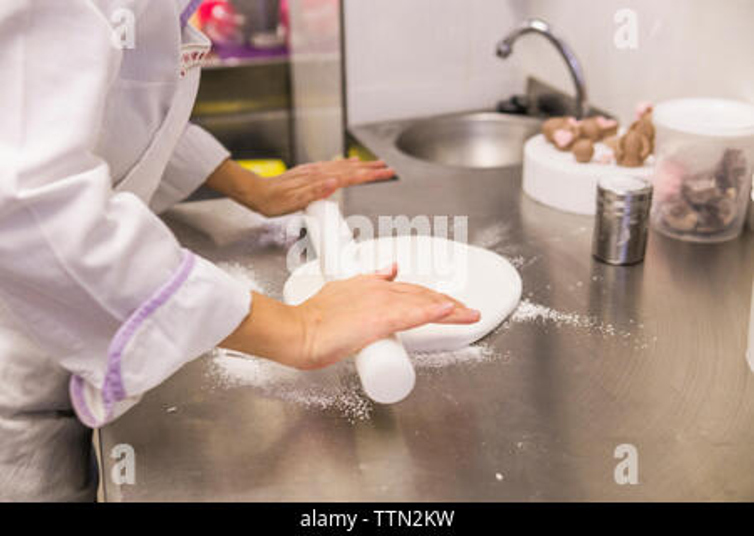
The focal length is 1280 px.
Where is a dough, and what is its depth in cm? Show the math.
Pixel: (438, 275)
Endpoints: (299, 267), (520, 295)
Size in the image = √((520 − 299)² + (295 − 267)²) = 223 px
Real size ≈ 25.0 cm
Distance = focal length × real size / size in the image = 1280 × 25.0 / 223 = 143.5 cm
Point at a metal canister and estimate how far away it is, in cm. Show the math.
Pixel: (622, 220)
Endpoints: (615, 263), (627, 176)
Size in the image = √((627 − 615)² + (263 − 176)²) = 88 px
Real size ≈ 10.1 cm
Distance = focal length × real size / size in the image = 1280 × 10.1 / 88 = 146.9 cm
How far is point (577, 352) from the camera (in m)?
1.31
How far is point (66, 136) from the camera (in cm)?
106.1
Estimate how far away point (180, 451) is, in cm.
117.6
